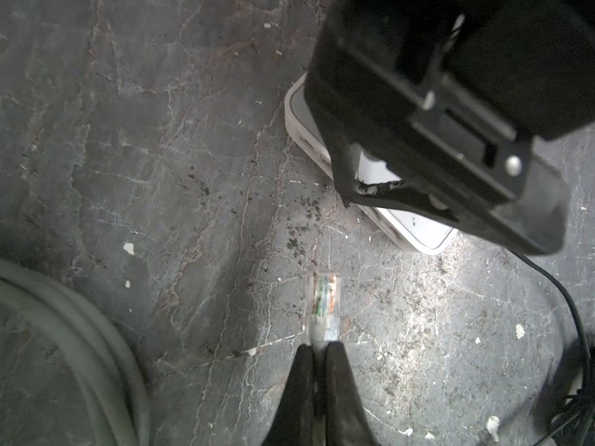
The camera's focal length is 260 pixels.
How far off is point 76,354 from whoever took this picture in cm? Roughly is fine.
14 centimetres.
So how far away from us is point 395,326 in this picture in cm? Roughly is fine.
14 centimetres.
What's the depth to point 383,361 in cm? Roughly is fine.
14 centimetres.
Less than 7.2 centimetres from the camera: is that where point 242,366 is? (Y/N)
N.
